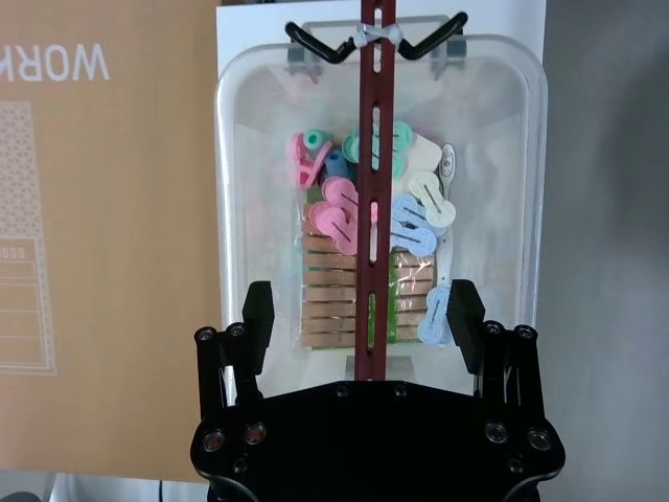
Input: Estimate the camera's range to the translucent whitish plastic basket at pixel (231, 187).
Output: 262 mm
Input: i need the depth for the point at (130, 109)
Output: 447 mm
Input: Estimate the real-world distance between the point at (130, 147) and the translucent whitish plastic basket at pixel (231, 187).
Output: 261 mm
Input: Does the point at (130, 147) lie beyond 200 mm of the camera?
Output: yes
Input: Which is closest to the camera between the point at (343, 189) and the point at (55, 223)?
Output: the point at (343, 189)
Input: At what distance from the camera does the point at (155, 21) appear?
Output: 431 mm
